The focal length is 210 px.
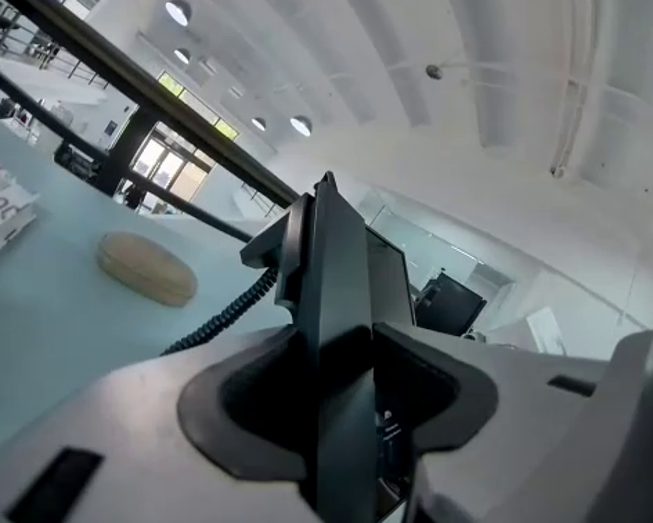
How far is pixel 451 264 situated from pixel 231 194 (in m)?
6.514

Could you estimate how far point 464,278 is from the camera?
3.925 m

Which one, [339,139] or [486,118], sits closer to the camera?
[486,118]

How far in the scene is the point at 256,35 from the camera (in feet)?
9.036

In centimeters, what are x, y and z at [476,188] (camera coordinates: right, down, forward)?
(225.9, -101.5, 258.0)

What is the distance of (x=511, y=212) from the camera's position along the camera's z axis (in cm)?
223.0

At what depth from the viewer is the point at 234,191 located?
6.208m

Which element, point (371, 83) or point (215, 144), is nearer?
point (215, 144)

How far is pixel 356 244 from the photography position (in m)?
0.121

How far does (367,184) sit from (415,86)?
2.082 m

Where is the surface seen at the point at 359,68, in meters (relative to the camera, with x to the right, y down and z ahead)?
(0.570, -3.420, 2.743)

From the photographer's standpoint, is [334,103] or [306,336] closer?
[306,336]

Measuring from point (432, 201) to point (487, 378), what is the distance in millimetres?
3453

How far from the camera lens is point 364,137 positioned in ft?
13.483

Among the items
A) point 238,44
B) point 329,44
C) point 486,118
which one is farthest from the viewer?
point 238,44

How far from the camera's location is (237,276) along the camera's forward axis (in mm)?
538

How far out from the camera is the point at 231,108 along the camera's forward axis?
507.0 cm

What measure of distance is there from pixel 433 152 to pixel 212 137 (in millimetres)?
3788

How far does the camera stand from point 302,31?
7.803ft

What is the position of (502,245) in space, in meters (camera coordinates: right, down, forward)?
(2.391, -0.127, 2.333)

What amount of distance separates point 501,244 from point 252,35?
20.183 ft

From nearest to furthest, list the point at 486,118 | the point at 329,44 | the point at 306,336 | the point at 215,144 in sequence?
the point at 306,336
the point at 215,144
the point at 486,118
the point at 329,44

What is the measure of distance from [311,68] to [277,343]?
506.6 cm
